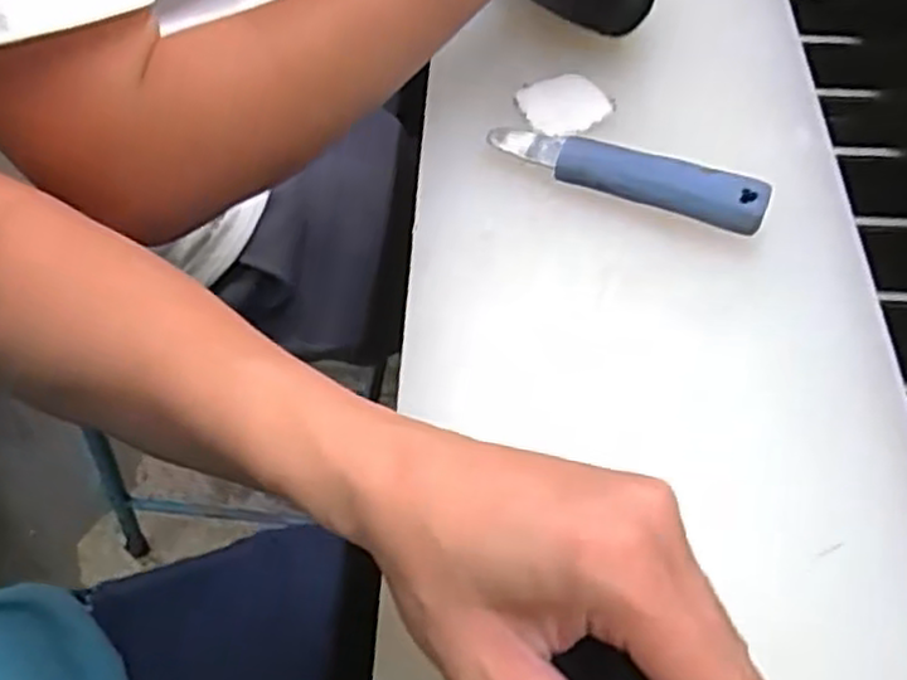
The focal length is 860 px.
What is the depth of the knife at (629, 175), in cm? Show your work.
Edge pixels: (491, 130), (766, 211)
Physical size parallel to the image plane ~ 15.9 cm
Size in the image = sqrt((766 - 491)**2 + (211 - 130)**2) = 287 px
Depth = focal length * physical size / size in the image = 860 * 15.9 / 287 = 47.6 cm
